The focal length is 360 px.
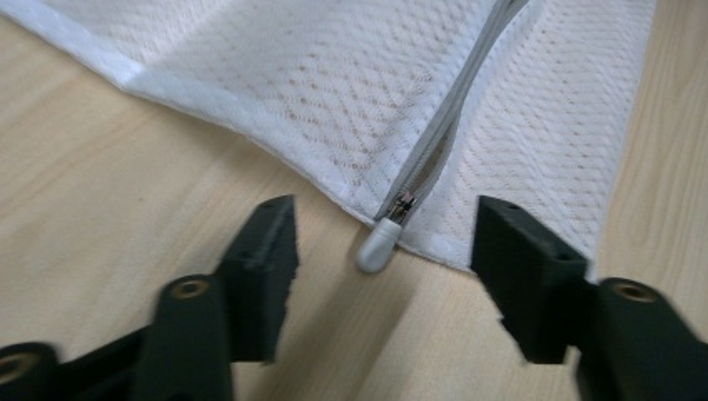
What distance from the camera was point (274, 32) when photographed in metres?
0.154

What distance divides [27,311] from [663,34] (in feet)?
1.051

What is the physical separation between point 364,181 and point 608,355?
3.70 inches

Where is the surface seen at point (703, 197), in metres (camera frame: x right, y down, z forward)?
(0.165, -0.001, 0.170)

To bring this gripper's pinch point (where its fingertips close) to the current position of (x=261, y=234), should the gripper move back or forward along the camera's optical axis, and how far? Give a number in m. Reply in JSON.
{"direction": "back", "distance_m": 0.037}

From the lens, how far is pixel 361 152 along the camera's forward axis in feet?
0.464

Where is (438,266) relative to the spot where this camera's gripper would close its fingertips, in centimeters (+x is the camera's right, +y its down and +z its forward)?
(2.1, 1.7, 1.9)

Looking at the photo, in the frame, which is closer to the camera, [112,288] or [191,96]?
[112,288]

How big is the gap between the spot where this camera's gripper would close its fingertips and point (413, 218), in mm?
26

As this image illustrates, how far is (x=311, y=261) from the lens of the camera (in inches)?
4.89

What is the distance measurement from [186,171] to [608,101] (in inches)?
7.82

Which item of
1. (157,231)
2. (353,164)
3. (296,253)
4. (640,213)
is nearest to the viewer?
(296,253)

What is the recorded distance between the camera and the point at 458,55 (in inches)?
6.72

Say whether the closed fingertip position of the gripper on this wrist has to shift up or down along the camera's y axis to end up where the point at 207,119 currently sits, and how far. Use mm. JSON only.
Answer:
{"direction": "up", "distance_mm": 37}

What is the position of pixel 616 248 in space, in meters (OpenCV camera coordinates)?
(0.110, 0.020, 0.151)

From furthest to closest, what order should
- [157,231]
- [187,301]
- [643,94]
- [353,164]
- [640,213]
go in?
1. [643,94]
2. [640,213]
3. [353,164]
4. [157,231]
5. [187,301]

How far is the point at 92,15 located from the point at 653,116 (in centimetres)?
26.1

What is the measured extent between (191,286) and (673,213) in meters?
0.201

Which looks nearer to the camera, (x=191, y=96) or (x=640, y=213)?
(x=191, y=96)

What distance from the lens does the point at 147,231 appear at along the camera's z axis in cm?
11.7

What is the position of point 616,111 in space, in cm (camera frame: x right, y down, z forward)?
(13.1, -4.5, 17.9)

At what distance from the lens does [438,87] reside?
161 millimetres

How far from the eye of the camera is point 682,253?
0.513 ft

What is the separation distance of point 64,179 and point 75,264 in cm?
2.9

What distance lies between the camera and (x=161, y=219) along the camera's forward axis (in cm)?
11.9

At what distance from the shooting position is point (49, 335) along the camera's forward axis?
0.335ft

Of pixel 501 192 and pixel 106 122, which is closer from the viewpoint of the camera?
pixel 106 122
